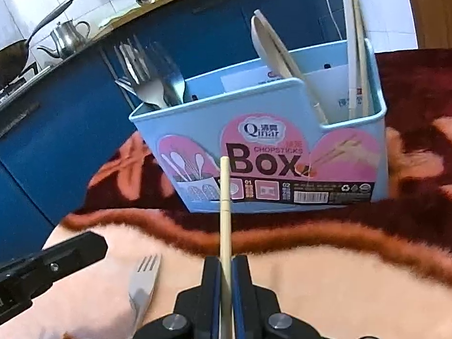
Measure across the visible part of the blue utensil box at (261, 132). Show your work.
True size ≈ 12.5 cm
Opposite edges: (247, 61), (277, 211)
Size in pixels = √((277 - 247)² + (211 - 61)²) = 153 px
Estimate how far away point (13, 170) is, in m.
0.629
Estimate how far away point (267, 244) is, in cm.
21.4
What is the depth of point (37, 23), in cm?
88.6
